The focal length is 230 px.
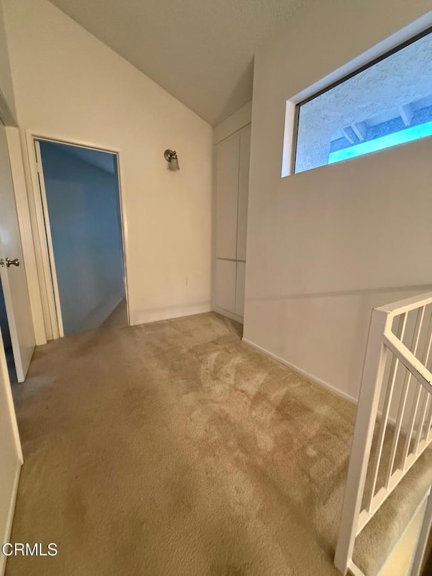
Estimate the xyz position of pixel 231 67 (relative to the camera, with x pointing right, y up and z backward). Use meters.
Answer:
(0.15, 2.11, -2.19)

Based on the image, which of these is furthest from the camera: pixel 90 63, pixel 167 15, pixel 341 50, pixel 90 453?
pixel 90 63

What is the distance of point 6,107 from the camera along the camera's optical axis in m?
1.76

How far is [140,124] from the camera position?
2.65m

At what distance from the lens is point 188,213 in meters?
3.16

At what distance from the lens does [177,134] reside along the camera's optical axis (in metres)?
2.91

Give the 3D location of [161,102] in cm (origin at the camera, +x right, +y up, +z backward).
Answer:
(-65, 222, -274)

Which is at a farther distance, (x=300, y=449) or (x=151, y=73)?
(x=151, y=73)

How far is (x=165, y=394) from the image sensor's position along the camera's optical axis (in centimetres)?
167

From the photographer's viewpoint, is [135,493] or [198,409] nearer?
[135,493]

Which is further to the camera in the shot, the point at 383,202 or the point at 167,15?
the point at 167,15

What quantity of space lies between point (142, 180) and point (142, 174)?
0.22 feet

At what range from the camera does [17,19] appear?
1969 mm

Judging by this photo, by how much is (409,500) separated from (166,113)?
3815 millimetres

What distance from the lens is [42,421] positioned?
55.2 inches

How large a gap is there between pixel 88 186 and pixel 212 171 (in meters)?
2.32

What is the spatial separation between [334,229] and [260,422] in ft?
4.49

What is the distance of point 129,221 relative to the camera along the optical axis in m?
2.74

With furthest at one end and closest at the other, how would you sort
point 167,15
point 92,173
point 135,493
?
1. point 92,173
2. point 167,15
3. point 135,493

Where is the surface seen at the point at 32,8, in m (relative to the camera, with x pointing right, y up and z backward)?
(-1.61, 2.45, -2.01)

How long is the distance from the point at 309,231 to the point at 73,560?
207 cm

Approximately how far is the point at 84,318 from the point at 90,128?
9.96ft

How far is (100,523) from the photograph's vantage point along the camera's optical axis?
90 centimetres
